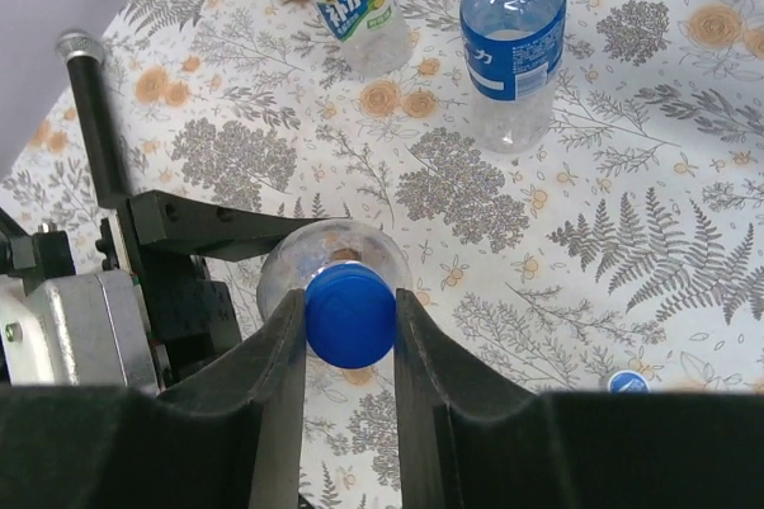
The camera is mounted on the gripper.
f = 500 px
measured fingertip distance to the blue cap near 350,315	0.6 centimetres.
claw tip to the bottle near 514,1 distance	21.4 centimetres.
